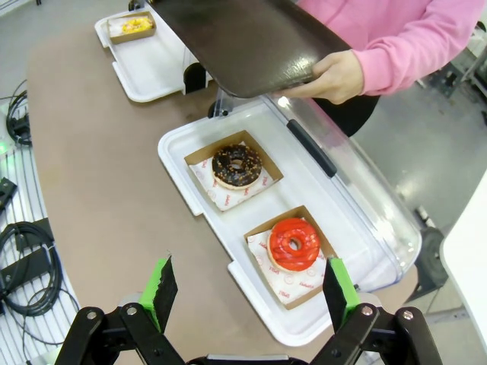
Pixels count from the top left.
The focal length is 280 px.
grip width for the chocolate donut at (236, 163) ... 90 millimeters
